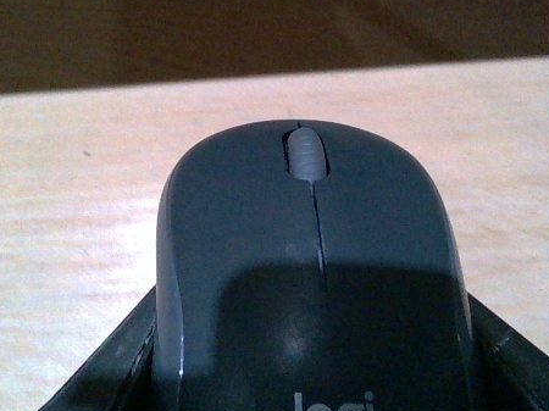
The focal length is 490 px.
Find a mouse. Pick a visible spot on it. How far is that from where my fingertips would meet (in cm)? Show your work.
Where the fingertips would meet: at (302, 295), depth ≈ 10.0 cm
Mouse: at (314, 350), depth ≈ 7.1 cm
Ahead = object depth − fingertip depth = 7.1 − 10.0 = -2.9 cm
Right of the fingertips ≈ 0.0 cm
Down from the fingertips ≈ 0.2 cm
Total distance = √(ahead² + right² + down²) = √((-2.9)² + 0.0² + 0.2²) = 2.9 cm
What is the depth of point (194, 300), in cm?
7.6
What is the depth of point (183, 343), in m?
0.074
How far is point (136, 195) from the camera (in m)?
0.133
